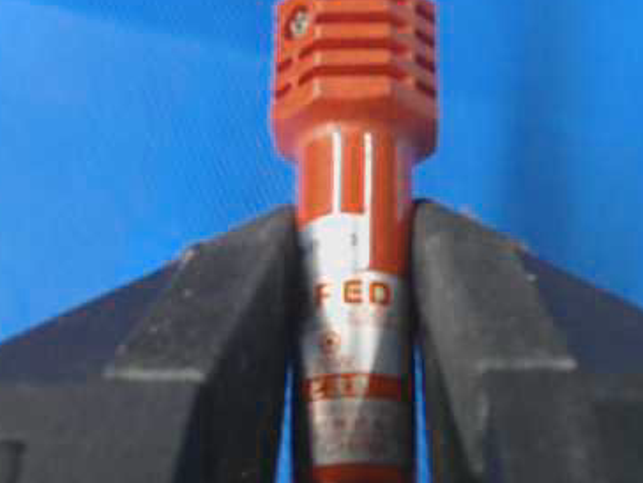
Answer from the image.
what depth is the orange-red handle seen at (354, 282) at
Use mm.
Approximately 148 mm.
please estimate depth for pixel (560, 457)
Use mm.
Approximately 76 mm.
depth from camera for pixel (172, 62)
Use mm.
Approximately 233 mm.
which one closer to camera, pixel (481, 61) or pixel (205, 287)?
Pixel (205, 287).
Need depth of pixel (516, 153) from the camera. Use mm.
Approximately 217 mm.
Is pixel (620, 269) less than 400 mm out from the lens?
Yes.
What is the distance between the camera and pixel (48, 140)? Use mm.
Approximately 229 mm.
